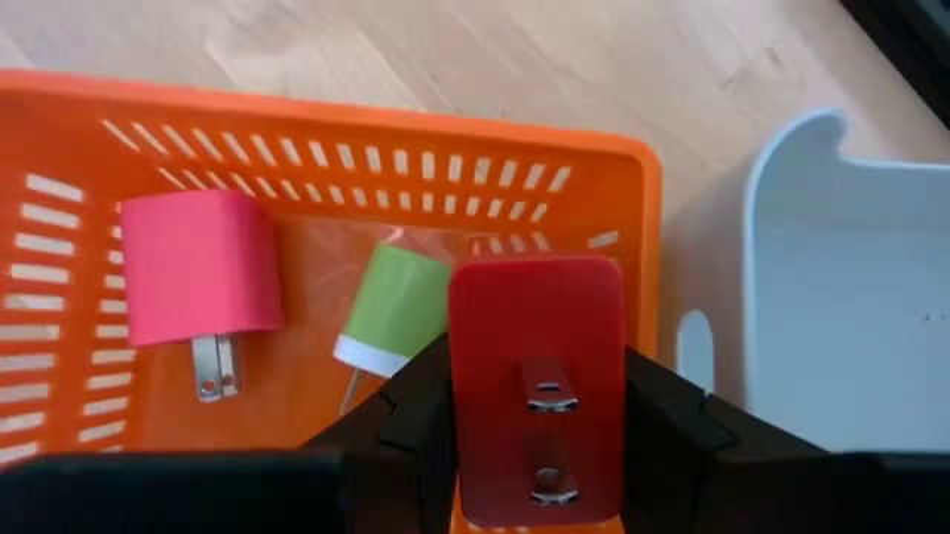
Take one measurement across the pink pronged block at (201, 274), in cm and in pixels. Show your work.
True span ≈ 5.6 cm
Opposite edges: (196, 192), (211, 400)
Apparent span = √((211 - 196)² + (400 - 192)²) = 209 px
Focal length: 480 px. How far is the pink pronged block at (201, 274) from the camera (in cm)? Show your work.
Distance from the camera = focal length × true span / apparent span = 480 × 5.6 / 209 = 12.9 cm
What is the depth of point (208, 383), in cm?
13.1
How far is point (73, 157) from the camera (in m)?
0.116
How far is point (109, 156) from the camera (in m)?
0.121
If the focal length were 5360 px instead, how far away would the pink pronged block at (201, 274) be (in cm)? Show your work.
Distance from the camera = focal length × true span / apparent span = 5360 × 5.6 / 209 = 143.6 cm
